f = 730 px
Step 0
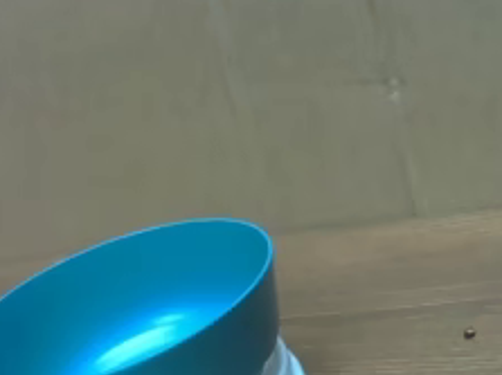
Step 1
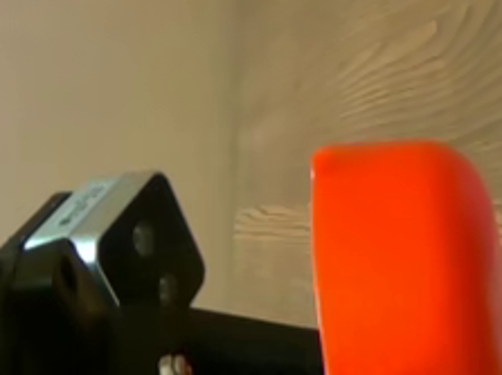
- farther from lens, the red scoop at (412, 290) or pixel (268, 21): Pixel (268, 21).
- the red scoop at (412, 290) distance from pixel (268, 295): 65.0cm.
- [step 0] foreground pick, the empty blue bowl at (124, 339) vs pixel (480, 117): The empty blue bowl at (124, 339).
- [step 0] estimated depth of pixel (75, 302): 46.6cm.
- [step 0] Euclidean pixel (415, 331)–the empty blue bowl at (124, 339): 18.3cm.
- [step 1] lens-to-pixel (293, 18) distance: 72.6cm.
